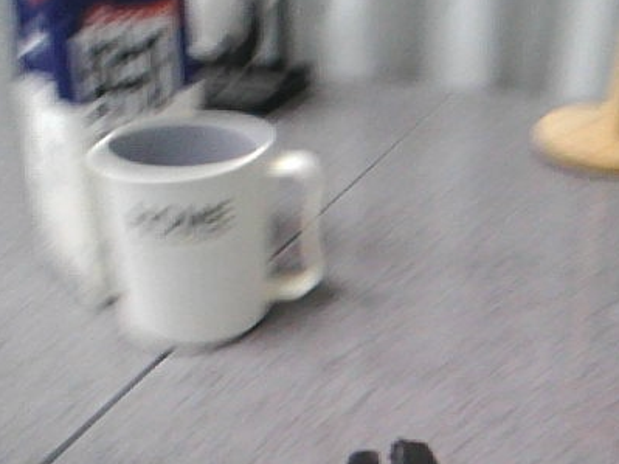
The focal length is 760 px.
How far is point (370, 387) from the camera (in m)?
0.371
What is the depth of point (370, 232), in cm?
51.4
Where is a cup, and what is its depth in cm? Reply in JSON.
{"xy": [190, 183], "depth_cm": 34.7}
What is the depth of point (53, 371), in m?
0.380
